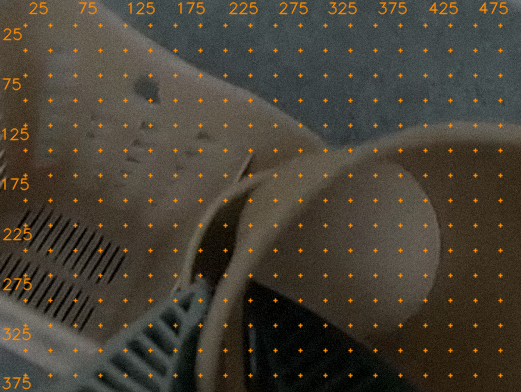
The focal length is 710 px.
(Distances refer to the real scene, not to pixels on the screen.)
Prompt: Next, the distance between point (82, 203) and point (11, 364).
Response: 7.3 cm.

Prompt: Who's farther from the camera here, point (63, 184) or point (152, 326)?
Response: Point (63, 184).

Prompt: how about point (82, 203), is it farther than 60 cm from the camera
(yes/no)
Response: No.

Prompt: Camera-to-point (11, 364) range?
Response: 28.1 cm.

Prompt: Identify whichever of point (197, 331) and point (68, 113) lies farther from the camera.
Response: Point (68, 113).

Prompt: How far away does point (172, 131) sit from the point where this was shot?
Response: 24.8 cm.

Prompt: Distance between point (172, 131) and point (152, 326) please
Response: 14.3 cm.

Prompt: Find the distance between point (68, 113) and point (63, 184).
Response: 5.6 cm.

